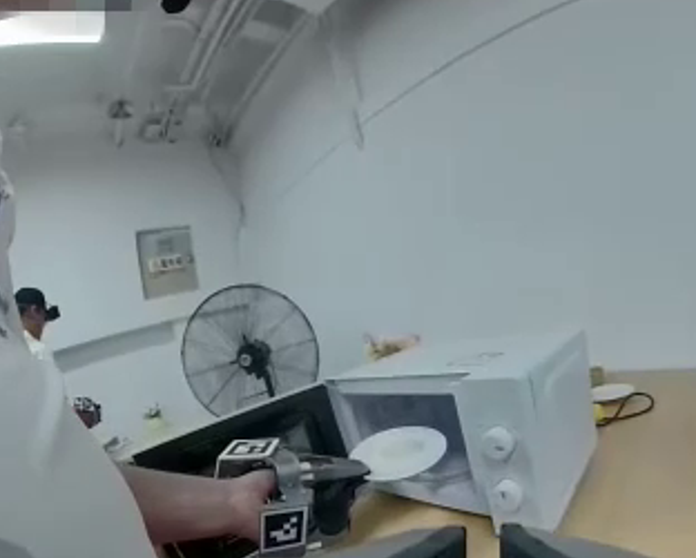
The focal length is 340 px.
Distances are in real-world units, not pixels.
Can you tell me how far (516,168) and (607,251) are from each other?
47.4 centimetres

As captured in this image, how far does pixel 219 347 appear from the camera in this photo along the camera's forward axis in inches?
75.20

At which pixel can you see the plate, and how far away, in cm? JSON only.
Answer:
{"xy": [398, 451], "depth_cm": 46.1}

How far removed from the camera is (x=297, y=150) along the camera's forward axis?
252.8 cm

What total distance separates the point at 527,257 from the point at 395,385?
883mm

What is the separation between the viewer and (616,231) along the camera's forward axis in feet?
2.779

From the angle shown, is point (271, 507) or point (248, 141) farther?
point (248, 141)

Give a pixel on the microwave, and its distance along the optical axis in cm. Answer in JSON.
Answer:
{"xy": [482, 402], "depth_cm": 35.3}

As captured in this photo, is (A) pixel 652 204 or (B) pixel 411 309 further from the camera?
(B) pixel 411 309

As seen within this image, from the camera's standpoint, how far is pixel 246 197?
3.326 meters

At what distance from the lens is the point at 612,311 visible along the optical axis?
853 millimetres

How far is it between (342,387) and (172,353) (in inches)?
109.63

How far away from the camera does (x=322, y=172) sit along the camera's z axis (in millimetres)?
2264

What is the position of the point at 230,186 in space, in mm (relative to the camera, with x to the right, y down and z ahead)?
(-1148, -897, 3508)

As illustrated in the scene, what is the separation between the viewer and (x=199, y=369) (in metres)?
1.818

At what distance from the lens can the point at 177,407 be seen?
282.7cm

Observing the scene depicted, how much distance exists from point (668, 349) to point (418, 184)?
1261mm

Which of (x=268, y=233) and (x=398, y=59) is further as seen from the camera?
(x=268, y=233)

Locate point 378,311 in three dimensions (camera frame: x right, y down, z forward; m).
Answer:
(0.158, 0.173, 1.869)
